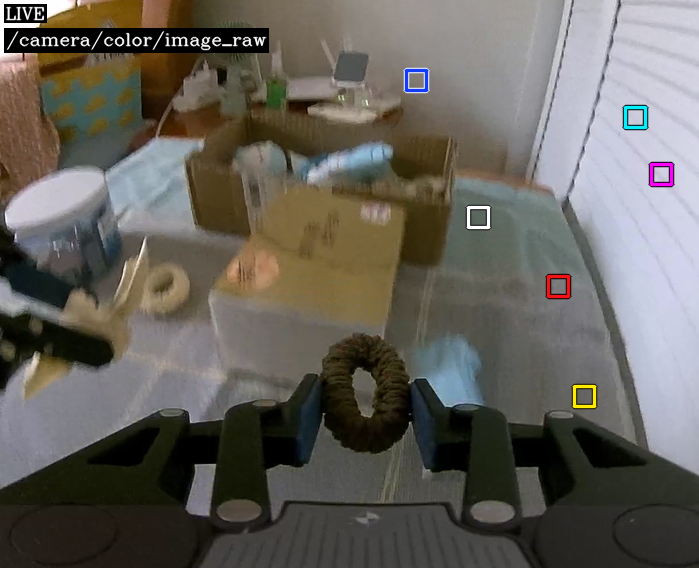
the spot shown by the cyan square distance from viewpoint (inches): 13
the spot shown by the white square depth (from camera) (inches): 16
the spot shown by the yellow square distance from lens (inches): 9
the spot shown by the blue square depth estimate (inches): 37
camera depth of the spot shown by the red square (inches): 13
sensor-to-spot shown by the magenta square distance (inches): 11
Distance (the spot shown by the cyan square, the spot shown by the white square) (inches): 8
